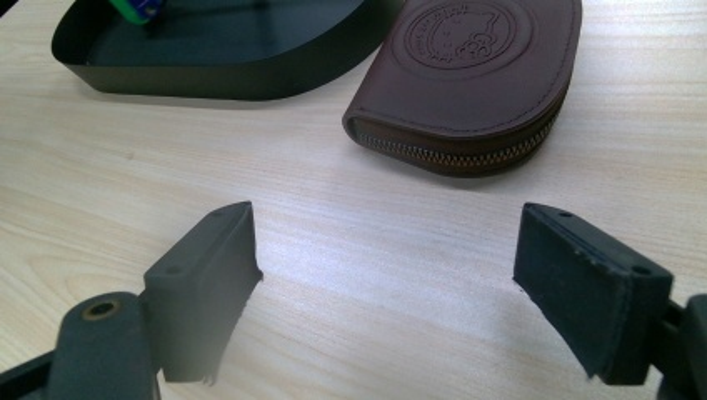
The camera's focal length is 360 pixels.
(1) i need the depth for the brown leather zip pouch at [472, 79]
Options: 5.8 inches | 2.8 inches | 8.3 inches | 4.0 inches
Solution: 5.8 inches
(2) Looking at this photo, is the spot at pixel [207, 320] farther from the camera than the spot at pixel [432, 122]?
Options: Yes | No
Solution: No
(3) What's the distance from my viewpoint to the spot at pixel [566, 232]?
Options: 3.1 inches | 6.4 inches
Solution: 3.1 inches
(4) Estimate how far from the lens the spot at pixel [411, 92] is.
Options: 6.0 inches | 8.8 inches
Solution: 6.0 inches
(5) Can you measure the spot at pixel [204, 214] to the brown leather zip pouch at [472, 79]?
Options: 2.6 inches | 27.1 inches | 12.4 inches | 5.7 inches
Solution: 5.7 inches
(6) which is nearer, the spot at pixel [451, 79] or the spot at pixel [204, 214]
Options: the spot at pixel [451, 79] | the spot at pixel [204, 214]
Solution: the spot at pixel [451, 79]
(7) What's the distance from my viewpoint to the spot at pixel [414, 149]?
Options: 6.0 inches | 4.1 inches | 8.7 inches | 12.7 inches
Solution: 6.0 inches
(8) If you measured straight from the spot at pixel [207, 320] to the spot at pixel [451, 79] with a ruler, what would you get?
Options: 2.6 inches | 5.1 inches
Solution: 5.1 inches
